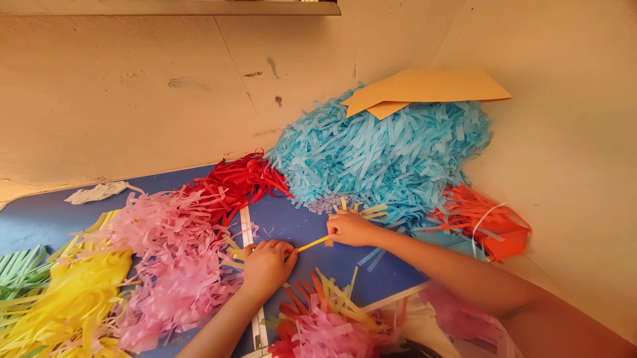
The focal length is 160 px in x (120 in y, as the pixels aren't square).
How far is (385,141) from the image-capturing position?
1.008ft

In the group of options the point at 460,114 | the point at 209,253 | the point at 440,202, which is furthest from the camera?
the point at 440,202

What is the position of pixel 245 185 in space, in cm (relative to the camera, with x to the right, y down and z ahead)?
(-22.0, 2.5, 44.7)

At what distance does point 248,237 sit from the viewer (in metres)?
0.38

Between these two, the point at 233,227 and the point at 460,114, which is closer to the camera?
the point at 460,114

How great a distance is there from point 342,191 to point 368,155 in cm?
15.8

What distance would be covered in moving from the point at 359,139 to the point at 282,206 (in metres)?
0.30

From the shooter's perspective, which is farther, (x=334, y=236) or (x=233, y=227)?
(x=233, y=227)

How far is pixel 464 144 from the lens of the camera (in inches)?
14.32

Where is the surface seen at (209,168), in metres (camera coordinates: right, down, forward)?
(-0.390, -0.049, 0.543)

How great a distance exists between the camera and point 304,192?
0.44 metres

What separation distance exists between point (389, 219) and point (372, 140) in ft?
0.85

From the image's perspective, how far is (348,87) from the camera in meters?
0.43

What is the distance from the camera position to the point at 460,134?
0.31 m

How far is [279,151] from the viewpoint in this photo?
45.6 cm

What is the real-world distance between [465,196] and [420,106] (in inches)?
13.46

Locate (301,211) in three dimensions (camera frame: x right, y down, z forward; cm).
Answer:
(-5.6, 11.6, 41.9)

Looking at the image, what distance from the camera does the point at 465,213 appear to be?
1.234 ft

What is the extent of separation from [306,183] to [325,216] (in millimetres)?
127

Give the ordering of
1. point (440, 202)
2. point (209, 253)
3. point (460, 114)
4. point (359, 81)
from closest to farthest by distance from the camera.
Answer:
point (460, 114) → point (209, 253) → point (440, 202) → point (359, 81)

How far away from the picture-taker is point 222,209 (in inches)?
15.48

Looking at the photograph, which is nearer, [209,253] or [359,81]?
[209,253]

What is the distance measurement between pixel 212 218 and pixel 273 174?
0.21 metres
